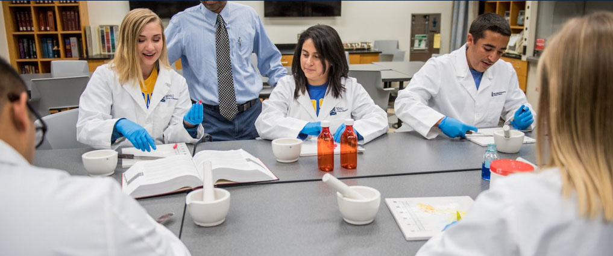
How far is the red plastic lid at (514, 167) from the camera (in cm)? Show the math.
Edges: (489, 167), (534, 167)
Real span ≈ 12.5 cm
Span in pixels = 534 − 489 = 45 px
Focal length ≈ 430 px
Distance from the camera = focal length × real span ÷ span in pixels = 430 × 12.5 ÷ 45 = 119.4 cm
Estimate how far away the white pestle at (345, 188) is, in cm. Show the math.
Edges: (324, 174), (361, 200)
Real span ≈ 10.6 cm
Span in pixels = √((361 − 324)² + (200 − 174)²) = 45 px
Distance from the camera = focal length × real span ÷ span in pixels = 430 × 10.6 ÷ 45 = 101.3 cm
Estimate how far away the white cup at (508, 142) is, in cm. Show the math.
Edges: (494, 141), (523, 141)
Real span ≈ 11.2 cm
Span in pixels = 523 − 494 = 29 px
Distance from the camera = focal length × real span ÷ span in pixels = 430 × 11.2 ÷ 29 = 166.1 cm
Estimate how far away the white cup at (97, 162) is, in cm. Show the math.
Edges: (82, 161), (117, 161)
Real span ≈ 11.2 cm
Span in pixels = 117 − 82 = 35 px
Distance from the camera = focal length × real span ÷ span in pixels = 430 × 11.2 ÷ 35 = 137.6 cm
